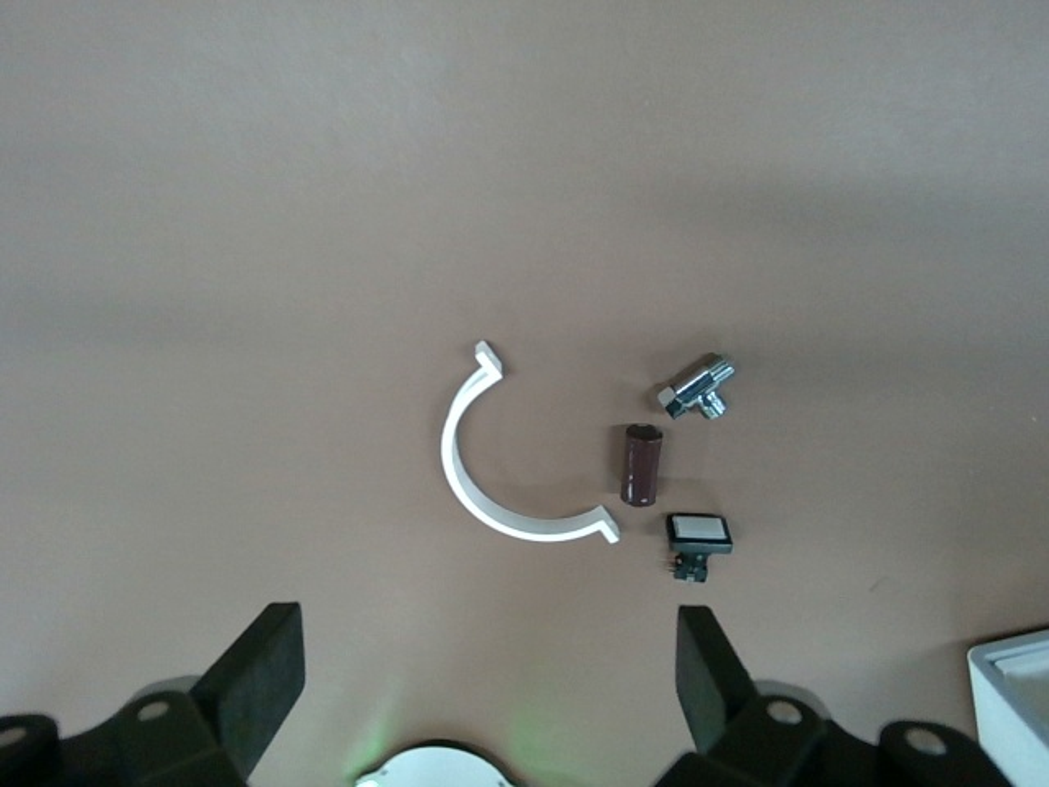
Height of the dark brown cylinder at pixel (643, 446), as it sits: 2.7 cm
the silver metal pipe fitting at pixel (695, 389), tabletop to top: 1.9 cm
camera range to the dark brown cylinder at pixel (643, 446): 49.2 cm
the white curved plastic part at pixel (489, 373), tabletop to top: 2.0 cm
